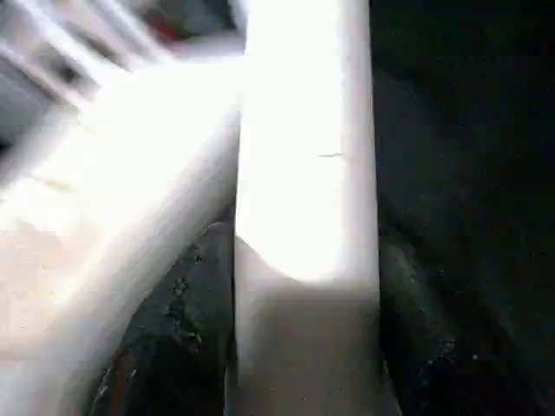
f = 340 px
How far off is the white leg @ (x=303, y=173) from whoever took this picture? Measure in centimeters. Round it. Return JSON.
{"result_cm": 9}
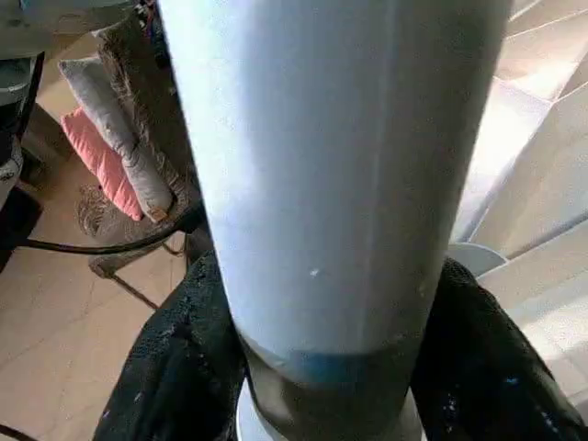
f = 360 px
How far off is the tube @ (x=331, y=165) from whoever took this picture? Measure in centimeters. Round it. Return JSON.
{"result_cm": 5}
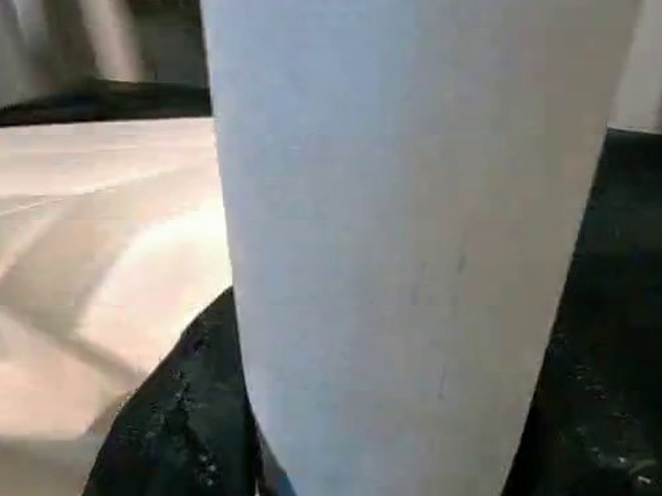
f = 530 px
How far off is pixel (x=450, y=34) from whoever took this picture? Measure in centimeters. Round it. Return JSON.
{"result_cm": 4}
